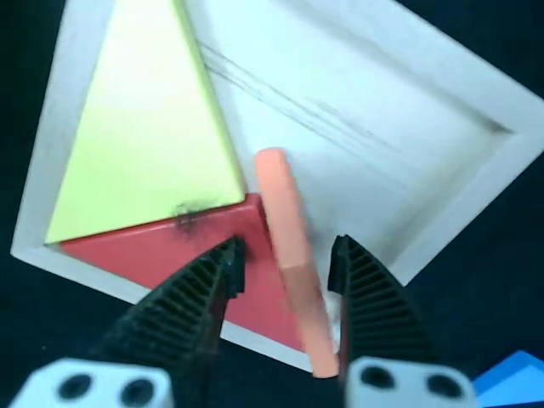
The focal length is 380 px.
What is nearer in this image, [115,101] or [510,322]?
[115,101]

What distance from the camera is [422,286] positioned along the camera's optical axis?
14.1 centimetres

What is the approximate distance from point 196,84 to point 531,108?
9.2 centimetres

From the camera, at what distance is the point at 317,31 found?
99 mm

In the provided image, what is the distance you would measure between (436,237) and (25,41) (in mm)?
135

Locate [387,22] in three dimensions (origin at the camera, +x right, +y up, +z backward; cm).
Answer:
(3.0, 4.4, -9.7)

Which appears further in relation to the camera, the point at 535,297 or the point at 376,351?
the point at 535,297

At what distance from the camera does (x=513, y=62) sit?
0.333 ft

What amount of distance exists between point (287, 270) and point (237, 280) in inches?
0.75

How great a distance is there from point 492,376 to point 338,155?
0.120m

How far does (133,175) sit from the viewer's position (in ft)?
0.385

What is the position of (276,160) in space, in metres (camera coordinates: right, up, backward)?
(0.003, 0.011, -0.114)

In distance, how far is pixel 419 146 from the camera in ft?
0.373

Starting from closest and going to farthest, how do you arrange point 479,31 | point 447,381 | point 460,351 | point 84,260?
point 447,381 < point 479,31 < point 84,260 < point 460,351

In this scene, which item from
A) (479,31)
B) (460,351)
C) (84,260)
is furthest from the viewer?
(460,351)

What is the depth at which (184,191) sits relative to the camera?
11.9 cm

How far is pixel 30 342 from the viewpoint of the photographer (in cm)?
16.3

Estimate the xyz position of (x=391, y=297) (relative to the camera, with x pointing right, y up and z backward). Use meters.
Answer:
(0.032, -0.026, -0.100)

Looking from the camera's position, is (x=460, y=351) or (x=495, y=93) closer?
(x=495, y=93)

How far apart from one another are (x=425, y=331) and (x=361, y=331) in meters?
0.015

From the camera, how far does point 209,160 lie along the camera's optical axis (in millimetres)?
114

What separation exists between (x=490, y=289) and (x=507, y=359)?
0.133 feet

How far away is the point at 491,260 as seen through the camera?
0.443ft
